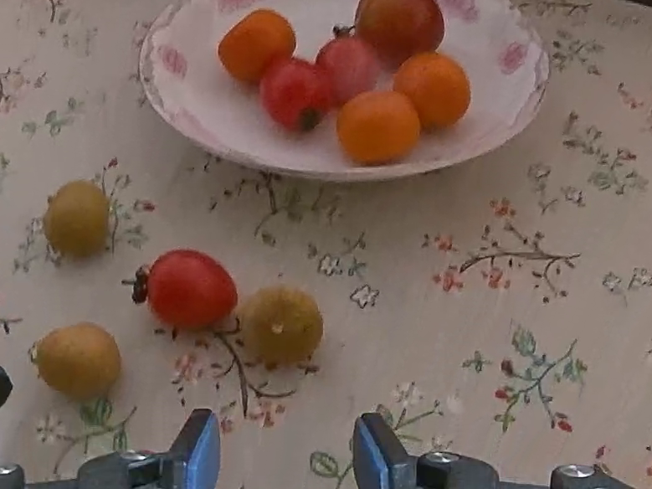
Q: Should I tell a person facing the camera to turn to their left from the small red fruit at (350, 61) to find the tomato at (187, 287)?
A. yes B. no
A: B
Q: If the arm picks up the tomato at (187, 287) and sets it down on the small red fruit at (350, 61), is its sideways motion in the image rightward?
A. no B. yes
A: B
